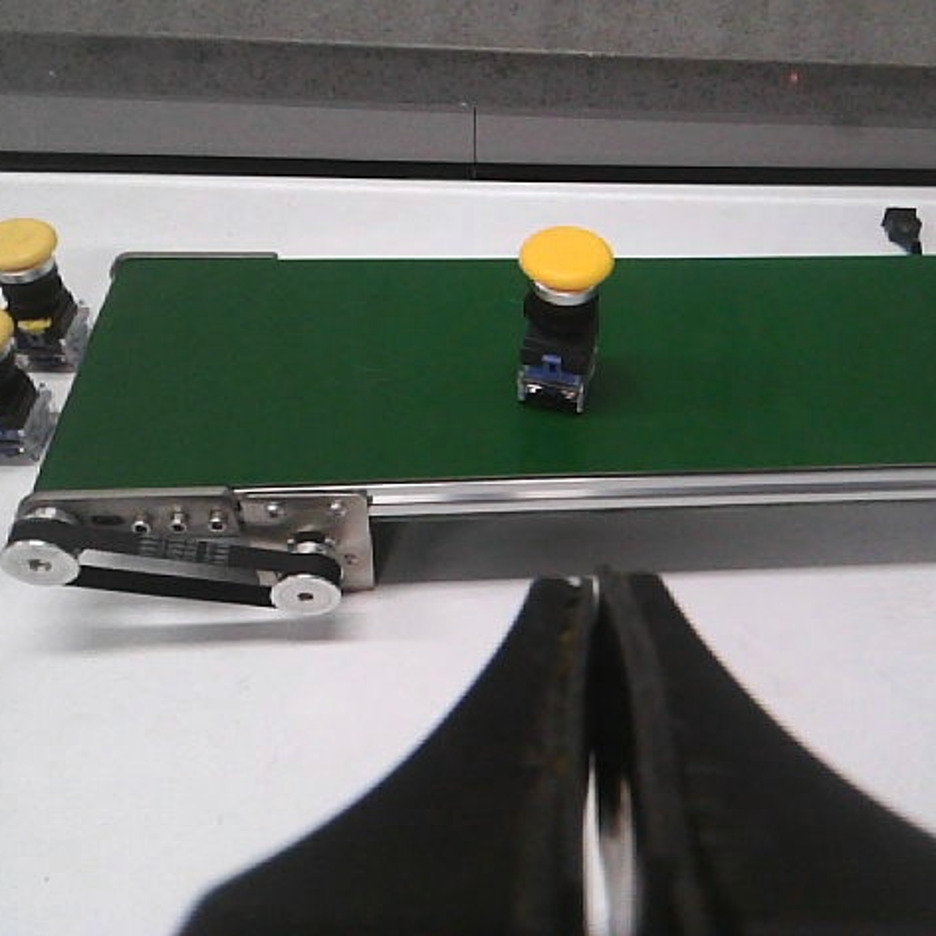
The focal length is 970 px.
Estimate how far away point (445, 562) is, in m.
0.453
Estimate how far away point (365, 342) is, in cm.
45.1
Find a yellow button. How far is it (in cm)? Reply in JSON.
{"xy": [564, 256], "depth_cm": 38.4}
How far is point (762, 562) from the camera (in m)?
0.466
